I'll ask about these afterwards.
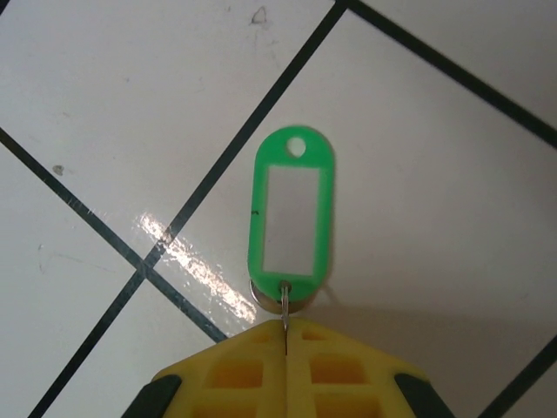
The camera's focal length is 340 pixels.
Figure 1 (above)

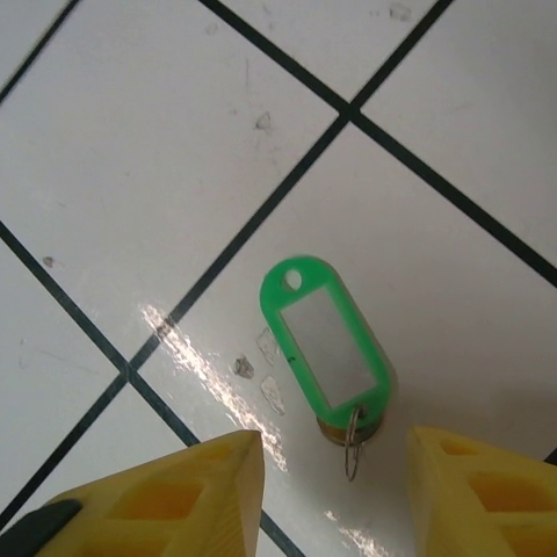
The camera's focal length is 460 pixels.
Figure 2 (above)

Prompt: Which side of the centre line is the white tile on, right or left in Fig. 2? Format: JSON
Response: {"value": "right"}

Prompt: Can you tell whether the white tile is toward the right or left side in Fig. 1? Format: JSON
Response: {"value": "left"}

